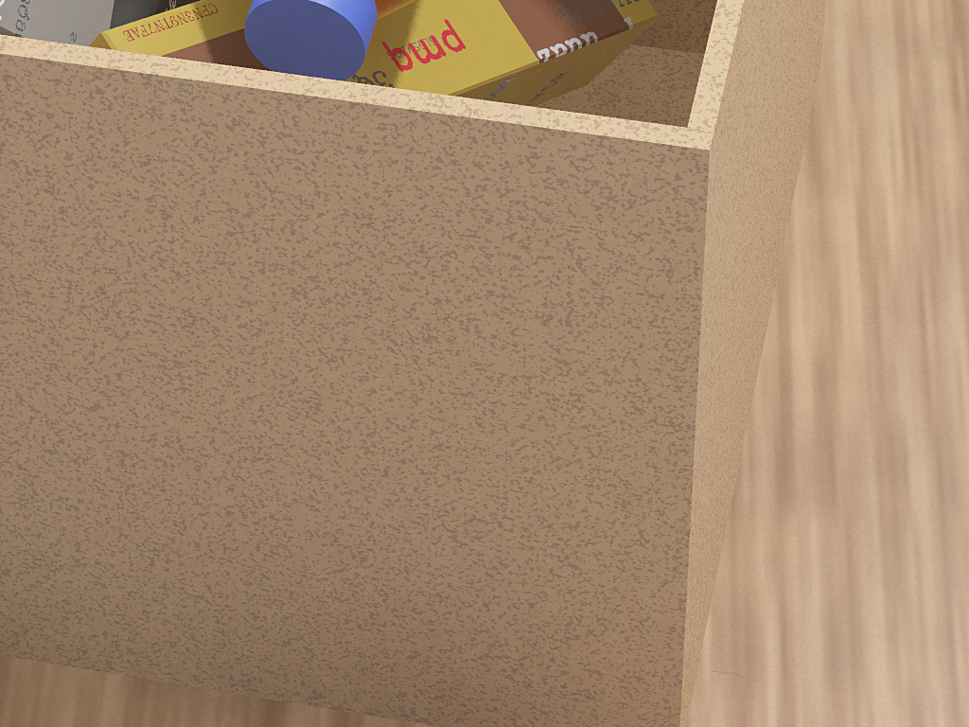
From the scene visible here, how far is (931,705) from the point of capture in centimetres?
85.6

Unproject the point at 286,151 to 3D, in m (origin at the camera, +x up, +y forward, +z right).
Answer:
(0.045, 0.705, -0.042)

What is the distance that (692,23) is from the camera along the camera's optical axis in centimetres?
100.3

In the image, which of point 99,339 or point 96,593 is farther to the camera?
point 96,593

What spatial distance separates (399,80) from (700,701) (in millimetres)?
177

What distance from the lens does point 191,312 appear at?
0.751 metres

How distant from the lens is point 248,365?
2.497ft

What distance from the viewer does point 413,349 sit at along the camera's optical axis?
745mm

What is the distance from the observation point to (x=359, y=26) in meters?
0.801

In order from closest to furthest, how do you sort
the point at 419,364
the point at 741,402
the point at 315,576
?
the point at 419,364
the point at 315,576
the point at 741,402

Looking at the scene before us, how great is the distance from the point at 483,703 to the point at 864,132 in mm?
243

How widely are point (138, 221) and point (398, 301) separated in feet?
0.195

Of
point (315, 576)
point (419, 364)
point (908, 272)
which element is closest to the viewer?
point (419, 364)

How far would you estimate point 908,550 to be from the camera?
0.889m

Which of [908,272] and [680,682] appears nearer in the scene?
[680,682]

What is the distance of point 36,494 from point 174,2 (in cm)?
18.6

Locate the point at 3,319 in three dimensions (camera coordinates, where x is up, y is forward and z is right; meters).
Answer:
(0.010, 0.767, -0.110)

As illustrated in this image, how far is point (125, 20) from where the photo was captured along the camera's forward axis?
0.923m

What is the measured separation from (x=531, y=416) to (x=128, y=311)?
0.094 metres

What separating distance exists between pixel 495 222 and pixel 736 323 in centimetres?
13.1

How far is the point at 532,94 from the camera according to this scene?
3.041ft

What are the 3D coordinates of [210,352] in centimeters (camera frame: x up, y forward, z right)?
(0.2, 76.0, -6.2)
